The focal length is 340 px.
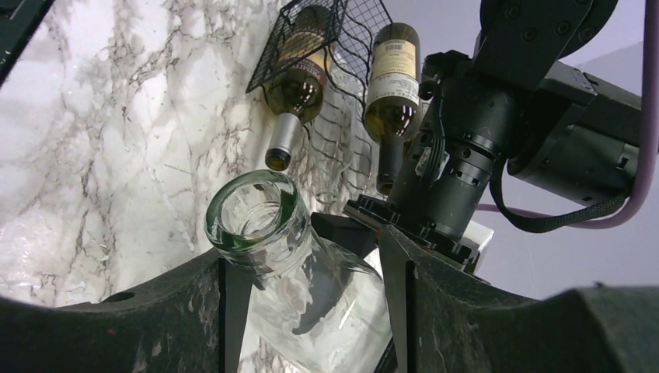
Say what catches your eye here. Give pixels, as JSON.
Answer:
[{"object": "rack", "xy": [343, 31]}]

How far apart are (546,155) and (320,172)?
365 millimetres

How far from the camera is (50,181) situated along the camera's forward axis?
0.800 feet

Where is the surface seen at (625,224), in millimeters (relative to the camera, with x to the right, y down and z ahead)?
(516, 62, 584)

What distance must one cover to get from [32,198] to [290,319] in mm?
219

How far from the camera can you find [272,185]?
109 mm

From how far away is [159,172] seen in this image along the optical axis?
0.32 m

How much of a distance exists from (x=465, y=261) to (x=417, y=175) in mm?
61

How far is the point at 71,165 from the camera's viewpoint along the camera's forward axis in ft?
0.84

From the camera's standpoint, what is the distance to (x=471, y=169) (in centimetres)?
20.6

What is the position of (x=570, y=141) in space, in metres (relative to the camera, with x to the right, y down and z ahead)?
(0.141, -0.028, 0.197)

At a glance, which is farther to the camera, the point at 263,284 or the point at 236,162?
the point at 236,162

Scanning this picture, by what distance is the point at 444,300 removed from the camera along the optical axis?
0.07 metres

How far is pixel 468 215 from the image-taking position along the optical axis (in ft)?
0.70

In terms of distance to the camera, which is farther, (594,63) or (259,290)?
(594,63)

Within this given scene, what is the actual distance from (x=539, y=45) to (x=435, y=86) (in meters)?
0.07

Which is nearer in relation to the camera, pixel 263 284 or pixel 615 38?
pixel 263 284

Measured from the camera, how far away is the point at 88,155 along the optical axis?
0.27m
